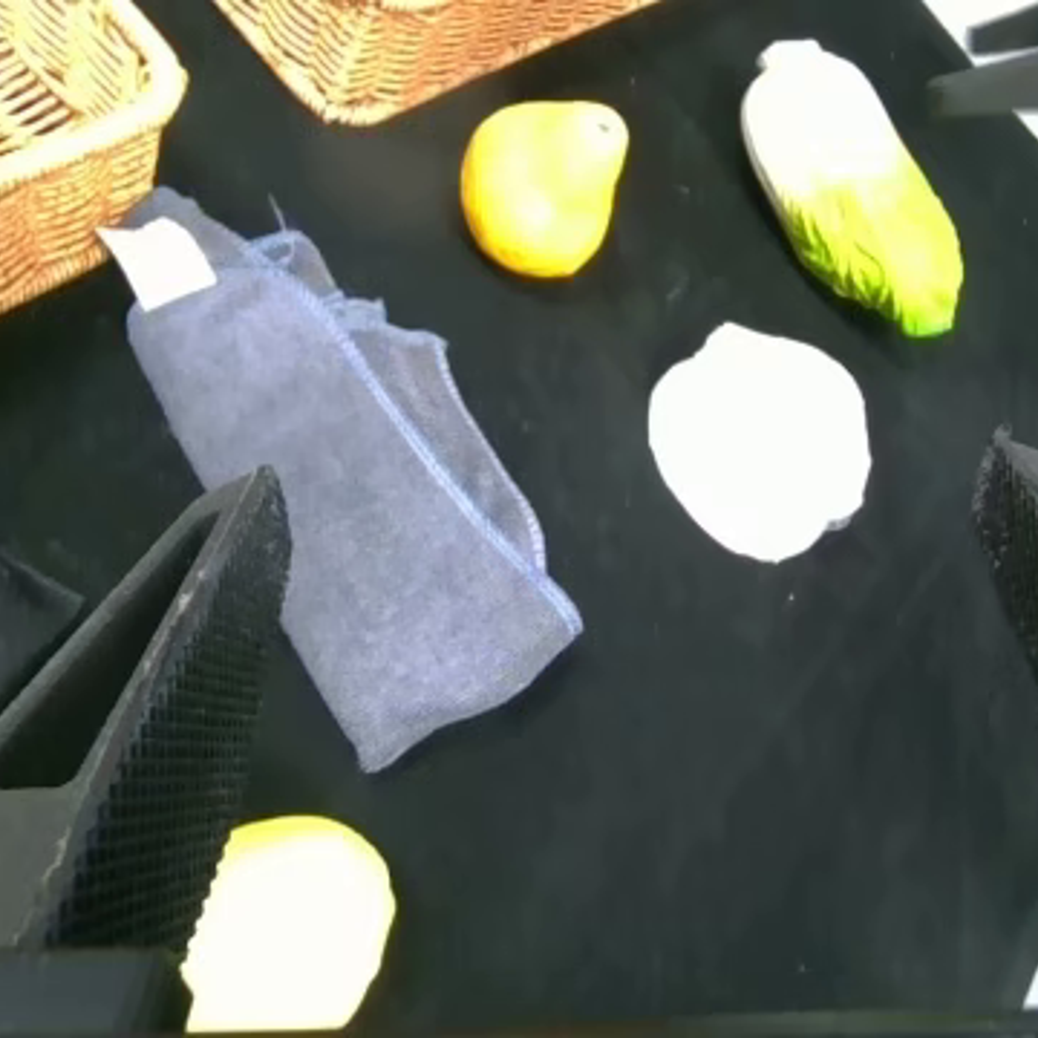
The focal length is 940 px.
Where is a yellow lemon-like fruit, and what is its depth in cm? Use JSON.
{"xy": [546, 157], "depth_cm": 38.3}
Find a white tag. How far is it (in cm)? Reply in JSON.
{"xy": [160, 258], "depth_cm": 30.7}
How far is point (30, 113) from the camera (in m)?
0.328
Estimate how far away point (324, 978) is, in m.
0.232
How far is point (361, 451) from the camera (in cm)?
32.1
